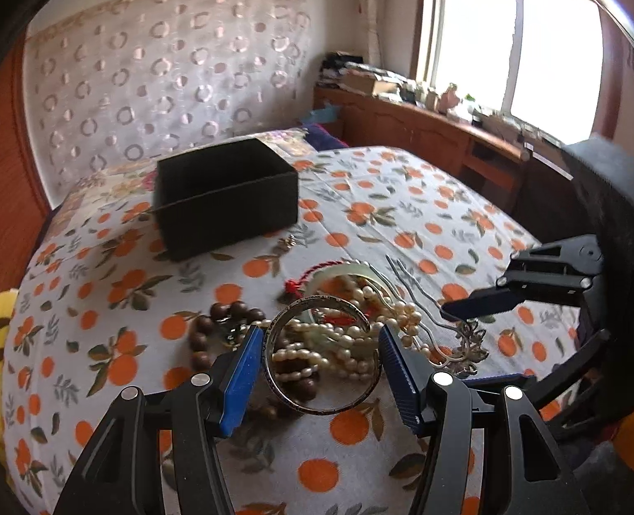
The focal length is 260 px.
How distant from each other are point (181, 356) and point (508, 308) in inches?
8.64

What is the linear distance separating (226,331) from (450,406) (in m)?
0.136

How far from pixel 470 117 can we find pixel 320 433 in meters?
1.650

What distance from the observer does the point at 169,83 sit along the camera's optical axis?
1.318m

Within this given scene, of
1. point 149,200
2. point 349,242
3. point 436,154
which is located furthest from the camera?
point 436,154

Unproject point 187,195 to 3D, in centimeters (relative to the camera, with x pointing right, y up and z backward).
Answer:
(-15.6, 7.5, -27.4)

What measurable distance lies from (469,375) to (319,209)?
8.42 inches

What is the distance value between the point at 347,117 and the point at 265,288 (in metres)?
1.922

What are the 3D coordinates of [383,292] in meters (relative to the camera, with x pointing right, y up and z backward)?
(0.048, -0.025, -0.178)

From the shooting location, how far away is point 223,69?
4.815 feet

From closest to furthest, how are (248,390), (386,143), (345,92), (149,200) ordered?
1. (248,390)
2. (149,200)
3. (386,143)
4. (345,92)

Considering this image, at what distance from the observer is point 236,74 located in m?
1.547

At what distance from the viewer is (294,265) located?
0.209 m

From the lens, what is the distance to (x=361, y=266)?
0.650 ft

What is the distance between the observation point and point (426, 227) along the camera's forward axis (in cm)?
26.4

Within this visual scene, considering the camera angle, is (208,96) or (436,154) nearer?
(436,154)

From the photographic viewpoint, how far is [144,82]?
119.2cm

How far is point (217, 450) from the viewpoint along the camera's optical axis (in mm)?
102

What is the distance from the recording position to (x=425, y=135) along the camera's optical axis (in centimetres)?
125.4

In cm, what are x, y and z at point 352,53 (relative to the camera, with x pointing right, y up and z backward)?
(29.2, 176.2, -166.3)

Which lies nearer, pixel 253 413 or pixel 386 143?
pixel 253 413

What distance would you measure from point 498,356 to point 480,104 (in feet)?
5.888

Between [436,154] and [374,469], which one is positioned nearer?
[374,469]
